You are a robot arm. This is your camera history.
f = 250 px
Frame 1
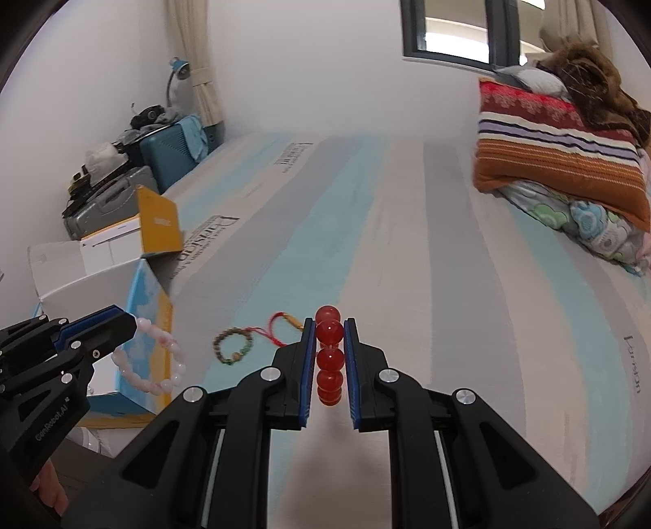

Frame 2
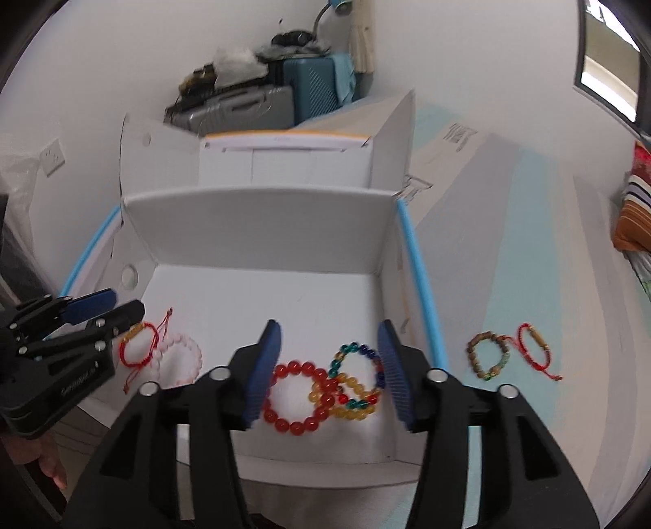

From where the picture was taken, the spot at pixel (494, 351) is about 23.7 cm away.
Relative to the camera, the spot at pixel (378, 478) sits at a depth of 16.0 cm.
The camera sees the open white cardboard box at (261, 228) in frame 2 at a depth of 26.7 cm.
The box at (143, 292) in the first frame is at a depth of 29.2 cm.
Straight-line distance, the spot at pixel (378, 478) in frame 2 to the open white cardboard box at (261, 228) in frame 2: 28.1 cm.
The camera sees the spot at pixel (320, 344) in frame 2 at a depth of 25.2 cm.
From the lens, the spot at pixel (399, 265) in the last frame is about 21.8 cm away.
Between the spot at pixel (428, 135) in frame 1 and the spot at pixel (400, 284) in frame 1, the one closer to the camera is the spot at pixel (400, 284) in frame 1.
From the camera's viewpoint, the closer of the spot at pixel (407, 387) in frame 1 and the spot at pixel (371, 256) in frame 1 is the spot at pixel (407, 387) in frame 1.
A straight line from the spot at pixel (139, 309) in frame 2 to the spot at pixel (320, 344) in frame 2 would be 17.7 cm long.
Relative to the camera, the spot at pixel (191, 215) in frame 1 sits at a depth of 66.5 cm.
